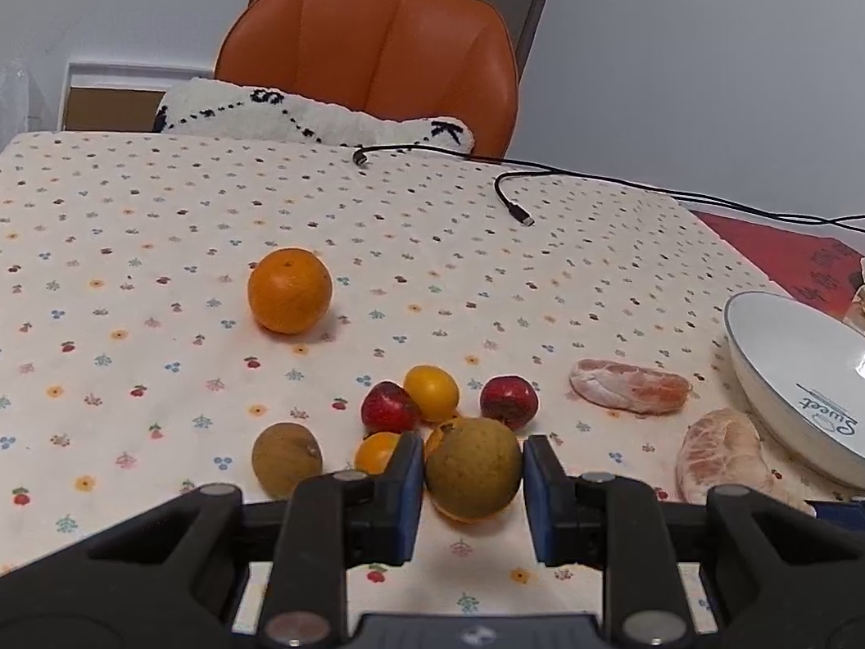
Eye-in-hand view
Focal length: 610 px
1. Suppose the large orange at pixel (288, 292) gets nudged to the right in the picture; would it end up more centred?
Yes.
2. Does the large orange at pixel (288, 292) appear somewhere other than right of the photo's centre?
Yes.
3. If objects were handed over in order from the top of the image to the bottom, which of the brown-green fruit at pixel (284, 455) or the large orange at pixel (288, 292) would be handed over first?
The large orange.
